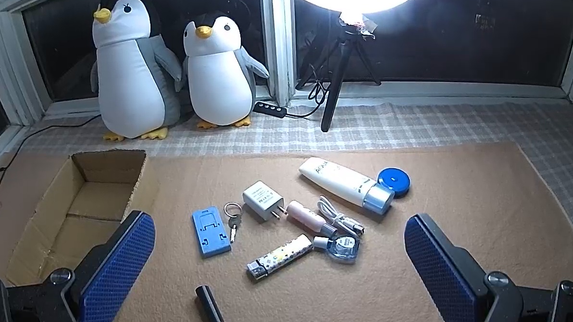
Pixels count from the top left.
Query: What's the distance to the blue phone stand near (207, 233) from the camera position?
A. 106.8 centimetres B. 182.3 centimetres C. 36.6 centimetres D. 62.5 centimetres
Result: C. 36.6 centimetres
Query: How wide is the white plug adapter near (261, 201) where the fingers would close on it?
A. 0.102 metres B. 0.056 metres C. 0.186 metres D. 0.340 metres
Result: B. 0.056 metres
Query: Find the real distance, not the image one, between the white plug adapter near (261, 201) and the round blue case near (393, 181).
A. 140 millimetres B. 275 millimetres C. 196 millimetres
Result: C. 196 millimetres
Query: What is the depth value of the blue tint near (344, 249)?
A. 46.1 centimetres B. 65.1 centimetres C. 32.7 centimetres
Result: C. 32.7 centimetres
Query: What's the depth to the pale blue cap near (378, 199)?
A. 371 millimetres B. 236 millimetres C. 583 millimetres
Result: A. 371 millimetres
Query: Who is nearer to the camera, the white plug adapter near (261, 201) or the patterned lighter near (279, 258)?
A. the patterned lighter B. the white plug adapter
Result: A. the patterned lighter
